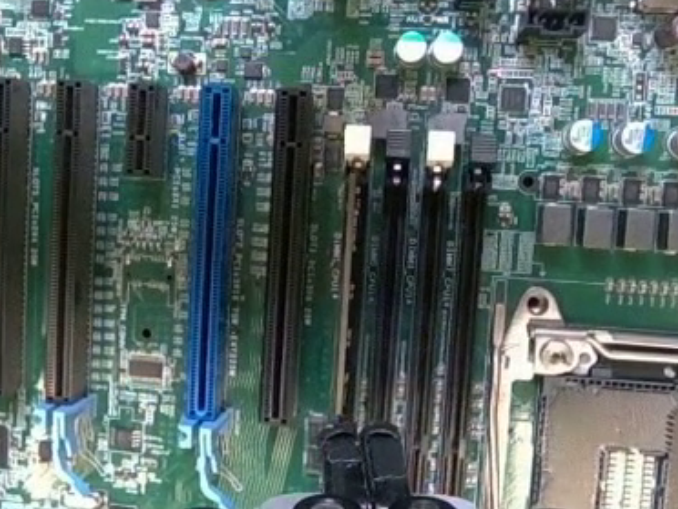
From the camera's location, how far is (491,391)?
7.70 inches

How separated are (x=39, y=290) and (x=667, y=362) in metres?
0.174

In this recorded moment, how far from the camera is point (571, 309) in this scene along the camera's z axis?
0.195m

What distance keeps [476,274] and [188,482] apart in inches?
3.98

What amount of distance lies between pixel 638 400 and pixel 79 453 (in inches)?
6.20

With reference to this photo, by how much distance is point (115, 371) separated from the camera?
206 mm

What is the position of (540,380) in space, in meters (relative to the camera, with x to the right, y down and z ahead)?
(0.054, 0.034, 0.196)

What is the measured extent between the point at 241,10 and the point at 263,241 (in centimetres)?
6.4

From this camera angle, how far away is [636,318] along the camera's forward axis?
7.63 inches

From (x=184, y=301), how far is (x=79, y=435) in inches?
1.96

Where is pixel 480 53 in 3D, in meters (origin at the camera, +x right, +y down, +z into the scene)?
(0.037, -0.053, 0.191)

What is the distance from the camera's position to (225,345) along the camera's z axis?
201 mm

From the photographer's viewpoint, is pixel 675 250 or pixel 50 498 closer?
pixel 675 250

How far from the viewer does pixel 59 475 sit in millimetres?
192

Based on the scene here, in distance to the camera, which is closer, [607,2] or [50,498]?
[607,2]

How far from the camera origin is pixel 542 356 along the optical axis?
0.190m

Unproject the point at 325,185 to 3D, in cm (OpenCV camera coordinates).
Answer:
(-0.4, -1.9, 19.7)

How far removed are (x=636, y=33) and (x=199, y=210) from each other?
0.123 meters

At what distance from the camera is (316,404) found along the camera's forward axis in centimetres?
20.2

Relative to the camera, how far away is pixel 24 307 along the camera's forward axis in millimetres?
204
